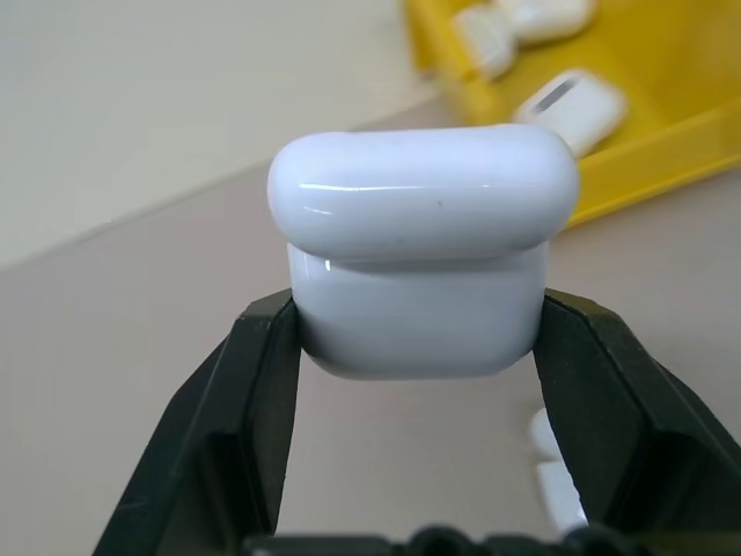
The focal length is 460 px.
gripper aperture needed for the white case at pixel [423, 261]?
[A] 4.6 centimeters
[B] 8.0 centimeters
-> A
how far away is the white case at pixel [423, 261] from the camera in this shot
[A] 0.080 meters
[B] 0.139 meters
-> A
